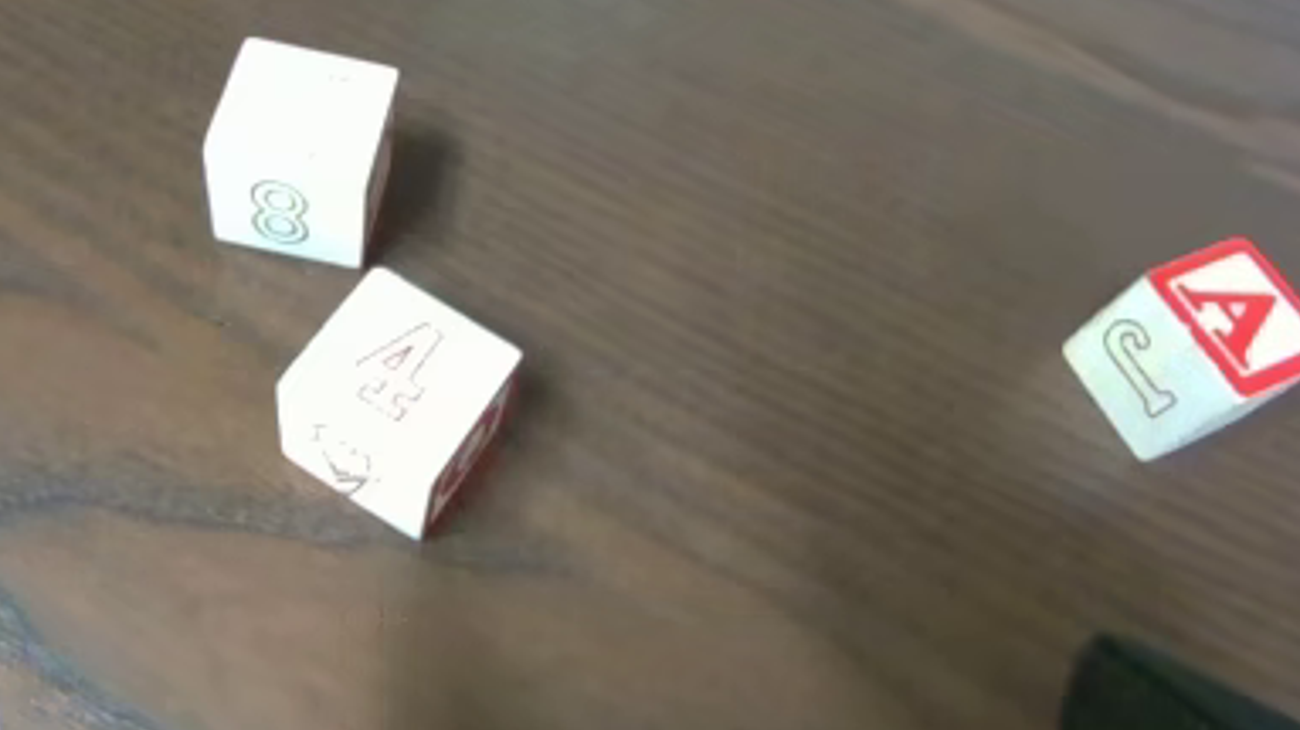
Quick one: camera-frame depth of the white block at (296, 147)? 7.7 inches
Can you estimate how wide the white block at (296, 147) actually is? 1.2 inches
